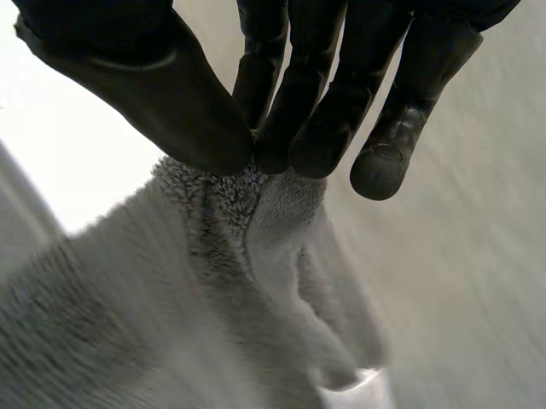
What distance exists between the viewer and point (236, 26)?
61.1cm

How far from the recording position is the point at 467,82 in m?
0.52

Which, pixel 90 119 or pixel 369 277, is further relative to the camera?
pixel 369 277

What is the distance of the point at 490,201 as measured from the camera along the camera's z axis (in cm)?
52.7

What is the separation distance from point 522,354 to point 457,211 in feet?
0.83

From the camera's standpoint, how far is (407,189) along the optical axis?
56.1 centimetres

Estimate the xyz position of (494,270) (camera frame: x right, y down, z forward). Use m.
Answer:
(0.362, 0.111, 0.538)

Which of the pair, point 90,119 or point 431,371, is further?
point 431,371

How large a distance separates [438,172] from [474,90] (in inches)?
5.30

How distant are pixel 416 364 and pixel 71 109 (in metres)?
0.68

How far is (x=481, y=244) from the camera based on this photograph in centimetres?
53.8

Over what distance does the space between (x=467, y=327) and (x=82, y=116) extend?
666 millimetres

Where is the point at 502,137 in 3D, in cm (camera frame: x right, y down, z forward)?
(35.6, -9.9, 51.1)

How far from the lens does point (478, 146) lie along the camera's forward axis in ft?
1.71

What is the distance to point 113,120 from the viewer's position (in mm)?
429

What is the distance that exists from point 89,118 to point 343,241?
1.450 feet

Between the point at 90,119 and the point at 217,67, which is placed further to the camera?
the point at 217,67

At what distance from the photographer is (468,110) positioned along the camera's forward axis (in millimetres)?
519

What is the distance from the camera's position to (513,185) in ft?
1.69

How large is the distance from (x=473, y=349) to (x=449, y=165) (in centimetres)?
31.5

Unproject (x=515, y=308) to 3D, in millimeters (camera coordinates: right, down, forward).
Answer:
(396, 173, 536)
